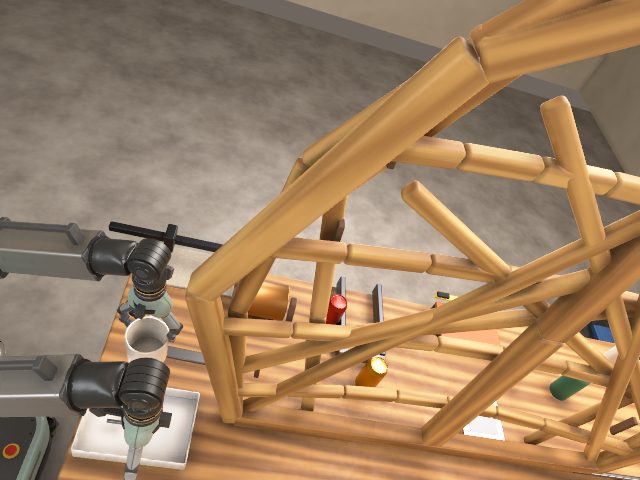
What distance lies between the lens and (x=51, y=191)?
8.833ft

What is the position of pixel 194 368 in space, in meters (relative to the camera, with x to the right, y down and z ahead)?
(-0.347, 0.355, 1.397)

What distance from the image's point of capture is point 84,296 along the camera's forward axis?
2362 millimetres

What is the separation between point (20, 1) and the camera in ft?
12.15

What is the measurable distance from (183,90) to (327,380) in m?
2.74

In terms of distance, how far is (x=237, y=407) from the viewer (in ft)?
4.11

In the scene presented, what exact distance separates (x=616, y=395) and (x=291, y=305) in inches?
32.70

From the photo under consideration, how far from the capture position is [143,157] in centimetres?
304.7

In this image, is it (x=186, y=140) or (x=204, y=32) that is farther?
(x=204, y=32)

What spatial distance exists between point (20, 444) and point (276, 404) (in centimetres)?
94.4

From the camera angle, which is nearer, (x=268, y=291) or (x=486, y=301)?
(x=486, y=301)

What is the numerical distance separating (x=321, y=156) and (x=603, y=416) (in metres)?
1.09

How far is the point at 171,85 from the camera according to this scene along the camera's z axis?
3.58m

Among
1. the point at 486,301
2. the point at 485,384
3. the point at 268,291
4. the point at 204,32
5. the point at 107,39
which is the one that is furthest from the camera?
the point at 204,32

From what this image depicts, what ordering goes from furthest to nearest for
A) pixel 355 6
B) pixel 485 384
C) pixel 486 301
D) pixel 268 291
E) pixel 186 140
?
pixel 355 6, pixel 186 140, pixel 268 291, pixel 485 384, pixel 486 301

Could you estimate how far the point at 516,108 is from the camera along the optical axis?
489.8 cm

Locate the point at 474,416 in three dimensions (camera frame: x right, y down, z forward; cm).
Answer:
(38.6, 44.1, 126.2)

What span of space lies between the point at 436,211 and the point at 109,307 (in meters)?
1.98

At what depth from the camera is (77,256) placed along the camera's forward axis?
89.0 centimetres

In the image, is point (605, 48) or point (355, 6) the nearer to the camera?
point (605, 48)

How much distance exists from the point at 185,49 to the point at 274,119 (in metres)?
0.97

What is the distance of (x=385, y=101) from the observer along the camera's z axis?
635 millimetres

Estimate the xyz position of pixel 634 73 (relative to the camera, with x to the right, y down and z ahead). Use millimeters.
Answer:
(3016, -1597, 4845)
